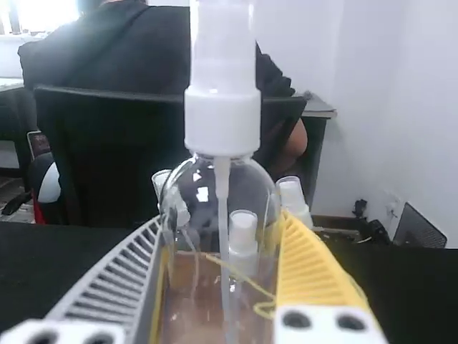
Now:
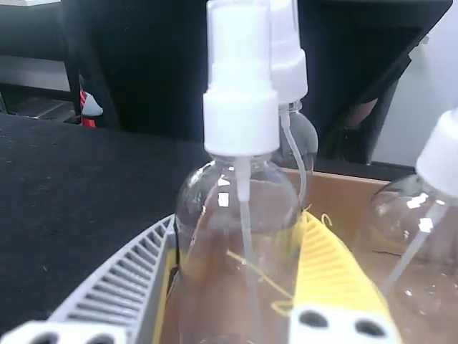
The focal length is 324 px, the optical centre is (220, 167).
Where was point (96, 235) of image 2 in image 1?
hidden
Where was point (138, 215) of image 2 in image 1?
hidden
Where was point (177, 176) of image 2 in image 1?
hidden
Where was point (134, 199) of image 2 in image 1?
hidden
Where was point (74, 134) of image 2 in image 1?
[41, 248]
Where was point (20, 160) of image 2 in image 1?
[0, 275]
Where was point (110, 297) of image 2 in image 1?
on the gripper
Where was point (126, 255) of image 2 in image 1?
on the gripper
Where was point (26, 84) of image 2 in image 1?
out of view
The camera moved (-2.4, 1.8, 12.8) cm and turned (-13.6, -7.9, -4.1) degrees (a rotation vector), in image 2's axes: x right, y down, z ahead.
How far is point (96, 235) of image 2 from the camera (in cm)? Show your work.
Match in image 1: hidden, so can't triangulate
Depth by eye: about 21.4 cm
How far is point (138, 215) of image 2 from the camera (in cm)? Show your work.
Match in image 1: hidden, so can't triangulate
Depth by eye: about 23.4 cm
